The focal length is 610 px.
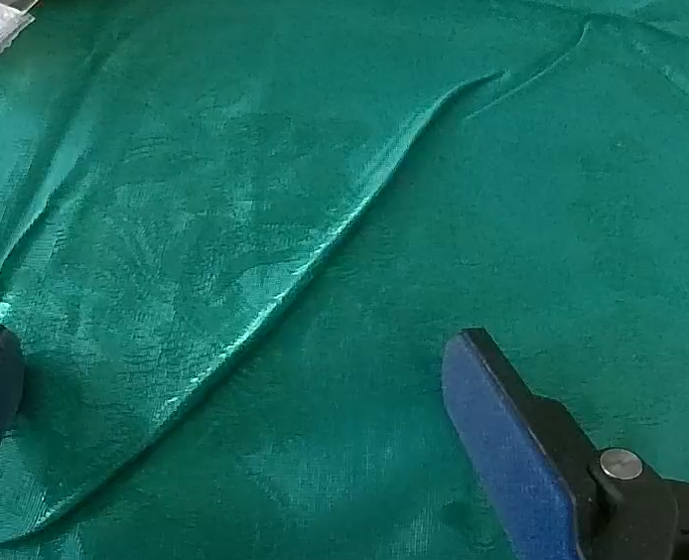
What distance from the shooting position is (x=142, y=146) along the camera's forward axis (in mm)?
142

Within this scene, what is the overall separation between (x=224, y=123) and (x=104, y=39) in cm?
5.0

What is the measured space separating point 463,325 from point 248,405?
4.9 centimetres

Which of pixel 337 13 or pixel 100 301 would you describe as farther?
pixel 337 13

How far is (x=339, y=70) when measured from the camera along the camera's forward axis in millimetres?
164

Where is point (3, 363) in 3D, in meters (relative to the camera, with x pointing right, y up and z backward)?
(-0.060, -0.017, -0.098)

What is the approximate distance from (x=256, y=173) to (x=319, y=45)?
51mm

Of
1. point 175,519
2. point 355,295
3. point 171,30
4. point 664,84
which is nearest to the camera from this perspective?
point 175,519

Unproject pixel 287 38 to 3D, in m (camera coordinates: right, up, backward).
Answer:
(-0.015, 0.070, -0.168)

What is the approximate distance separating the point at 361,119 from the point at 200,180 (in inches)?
1.82

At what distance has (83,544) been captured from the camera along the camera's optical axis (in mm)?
99

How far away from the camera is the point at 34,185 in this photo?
132 millimetres

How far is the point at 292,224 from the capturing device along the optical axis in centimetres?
13.8

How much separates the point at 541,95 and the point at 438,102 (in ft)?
0.116

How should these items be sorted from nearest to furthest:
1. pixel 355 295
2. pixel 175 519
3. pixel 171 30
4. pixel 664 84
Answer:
1. pixel 175 519
2. pixel 355 295
3. pixel 171 30
4. pixel 664 84

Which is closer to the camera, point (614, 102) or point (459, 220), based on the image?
point (459, 220)

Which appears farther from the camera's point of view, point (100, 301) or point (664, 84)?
point (664, 84)

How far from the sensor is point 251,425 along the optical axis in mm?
116

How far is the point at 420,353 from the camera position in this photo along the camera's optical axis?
0.129 meters

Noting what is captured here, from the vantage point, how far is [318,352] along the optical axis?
0.125 m

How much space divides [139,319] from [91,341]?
0.011m

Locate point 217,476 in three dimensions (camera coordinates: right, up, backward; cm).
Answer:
(-2.2, -3.8, -11.0)

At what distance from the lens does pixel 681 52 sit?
19.8 centimetres
